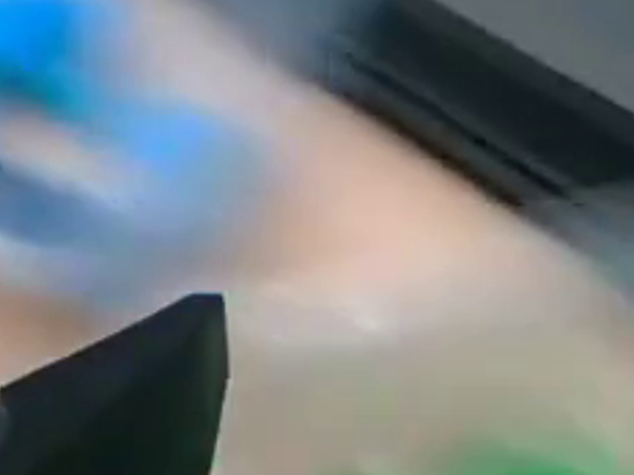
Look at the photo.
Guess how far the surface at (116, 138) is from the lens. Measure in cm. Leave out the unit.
38.5
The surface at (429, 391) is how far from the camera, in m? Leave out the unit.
0.351
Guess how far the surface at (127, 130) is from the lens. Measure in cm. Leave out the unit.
38.5
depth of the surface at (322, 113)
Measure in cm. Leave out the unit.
39.1
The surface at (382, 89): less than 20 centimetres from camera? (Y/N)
N.
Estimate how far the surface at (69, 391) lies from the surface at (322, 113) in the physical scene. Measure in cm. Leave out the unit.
31.9
